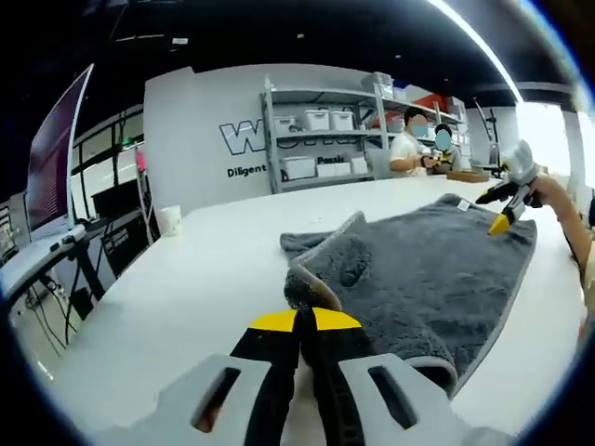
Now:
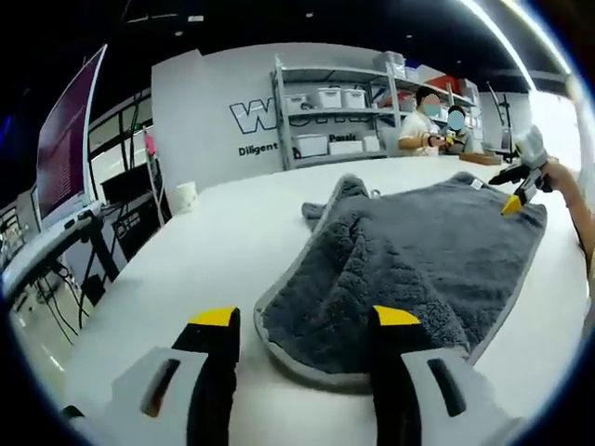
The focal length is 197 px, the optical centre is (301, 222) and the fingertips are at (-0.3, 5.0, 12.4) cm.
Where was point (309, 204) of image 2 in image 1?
[288, 235]
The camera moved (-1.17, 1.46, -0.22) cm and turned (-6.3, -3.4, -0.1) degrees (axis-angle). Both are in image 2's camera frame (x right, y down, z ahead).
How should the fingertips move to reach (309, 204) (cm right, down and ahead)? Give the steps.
In image 1: (288, 235)
Lens distortion: small
With the camera's turn undone = (288, 235) rotated by (6.3, 3.4, 0.1) degrees = (300, 213)
Shift in x = 300 - 309 = -9 px, too small to triangulate
Depth by eye ≈ 35.0 cm
Right of the camera = (x - centre x) × depth / focal length = (309 - 301) × 35.0 / 197 = 1.4 cm
Down from the camera = (y - centre y) × depth / focal length = (204 - 222) × 35.0 / 197 = -3.2 cm
Offset = (right, down, depth) - fingertips = (1.4, -3.2, 35.0) - (-0.3, 5.0, 12.4) = (1.7, -8.2, 22.6) cm
Between the fingers? no
